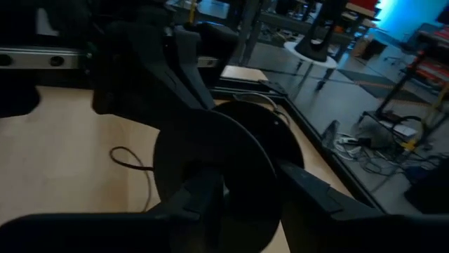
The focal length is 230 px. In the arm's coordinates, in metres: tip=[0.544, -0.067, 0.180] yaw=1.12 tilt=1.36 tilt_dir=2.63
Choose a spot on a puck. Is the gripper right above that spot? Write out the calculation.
Puck: at (212, 137)
Spot straight below the gripper: below the image
Offset right in the image ≈ -0.021 m
Offset up in the image ≈ -0.006 m (measured in the arm's xy plane; from this camera angle, the point appears above the landing spot)
Image right, in the arm's axes = (cos(yaw), sin(yaw)) = (cos(1.12), sin(1.12)) = (0.436, 0.900)
Image up, in the arm's axes = (-sin(yaw), cos(yaw)) = (-0.900, 0.436)
Move = offset right · image right + offset up · image up = -0.021 · (0.436, 0.900) + (-0.006) · (-0.900, 0.436) = (-0.004, -0.022) m
Goal = tip + move = (0.544, -0.067) + (-0.004, -0.022) = (0.540, -0.089) m
Length of the move = √((-0.004)² + (-0.022)²) = 0.022 m
Lined up (within 0.02 m)? 0.022 ≥ 0.02, so no
